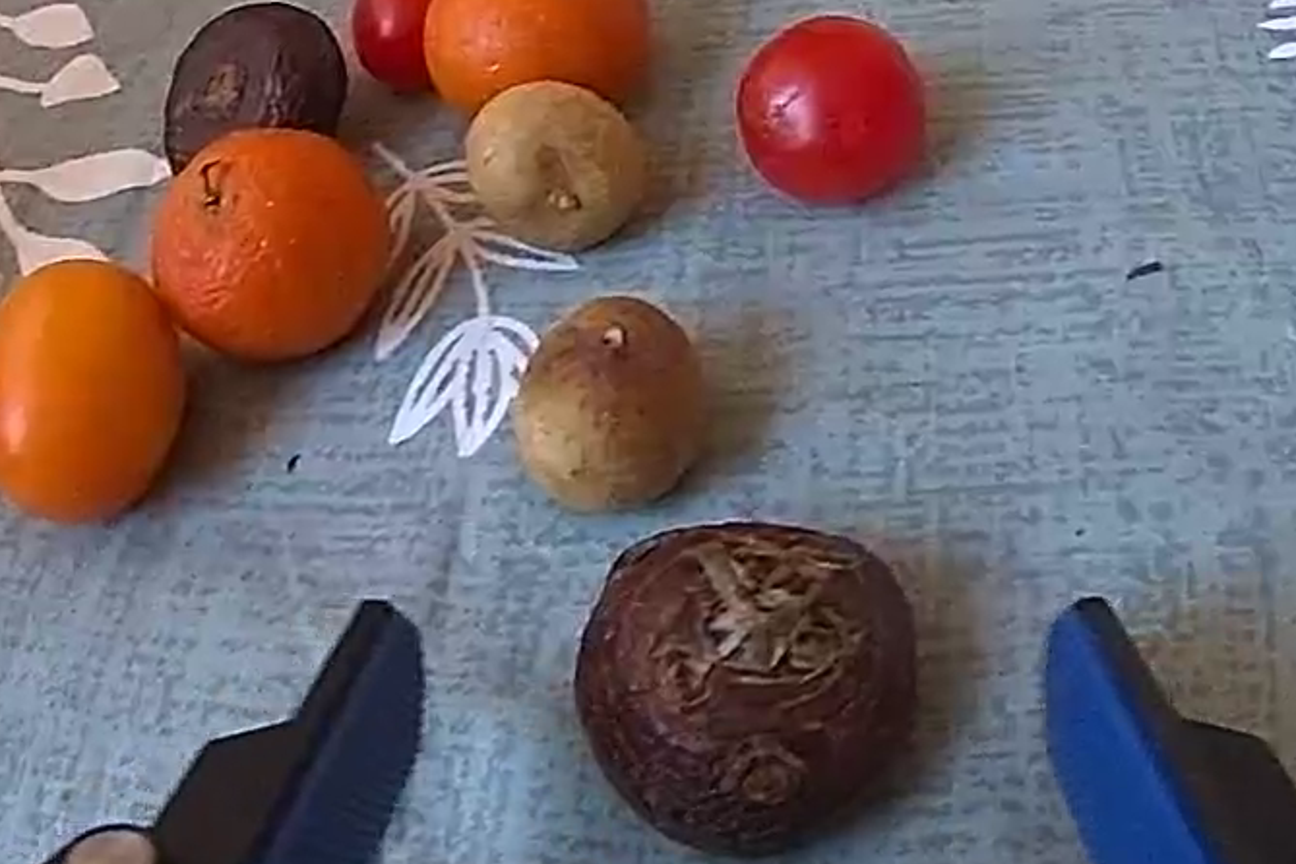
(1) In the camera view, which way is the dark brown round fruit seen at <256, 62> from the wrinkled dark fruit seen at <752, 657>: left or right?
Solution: left
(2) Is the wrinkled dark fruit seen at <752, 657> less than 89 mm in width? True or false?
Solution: true
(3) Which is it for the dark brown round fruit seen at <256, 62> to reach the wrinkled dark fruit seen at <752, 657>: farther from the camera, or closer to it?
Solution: closer
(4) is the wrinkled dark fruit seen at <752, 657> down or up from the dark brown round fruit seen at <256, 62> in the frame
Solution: down
